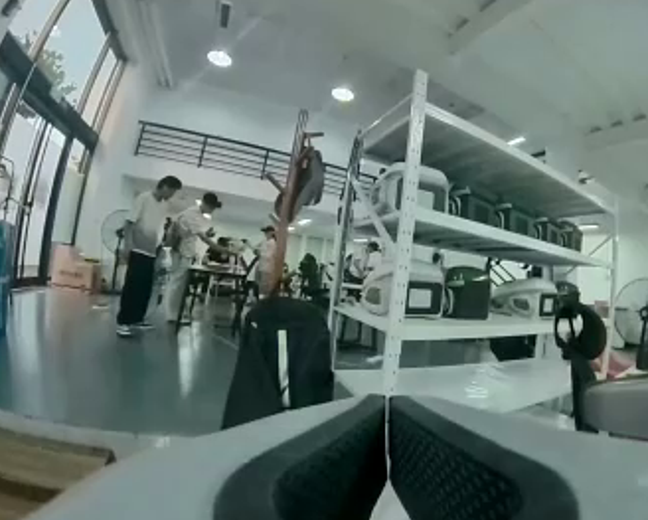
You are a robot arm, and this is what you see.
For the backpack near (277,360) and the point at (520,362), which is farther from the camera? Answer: the point at (520,362)
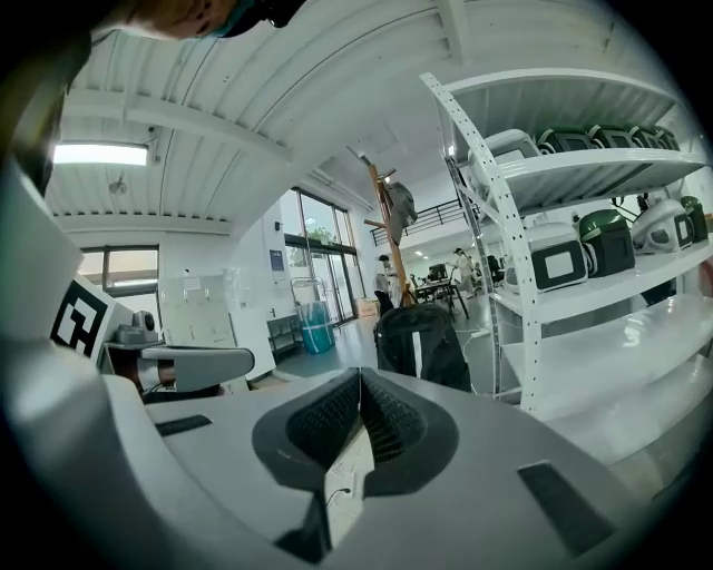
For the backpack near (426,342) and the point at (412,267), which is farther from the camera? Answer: the point at (412,267)
